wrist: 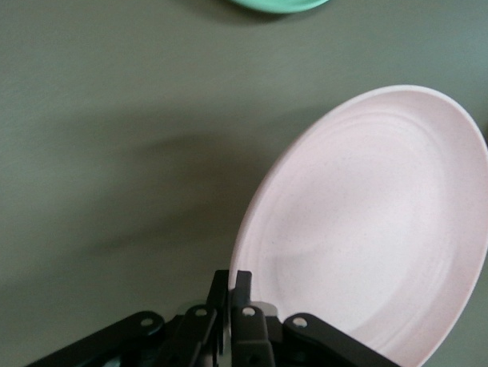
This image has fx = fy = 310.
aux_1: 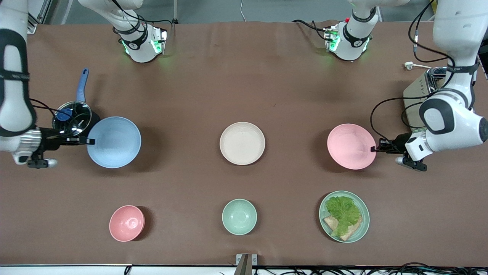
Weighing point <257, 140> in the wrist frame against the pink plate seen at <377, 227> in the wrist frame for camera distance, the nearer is the pink plate seen at <377, 227> in the wrist frame.
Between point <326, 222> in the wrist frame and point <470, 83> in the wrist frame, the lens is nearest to point <326, 222> in the wrist frame.
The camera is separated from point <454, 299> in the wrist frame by 9 in.
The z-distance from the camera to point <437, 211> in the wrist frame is 8 in.
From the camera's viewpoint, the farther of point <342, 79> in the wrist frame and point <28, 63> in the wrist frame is point <342, 79> in the wrist frame.
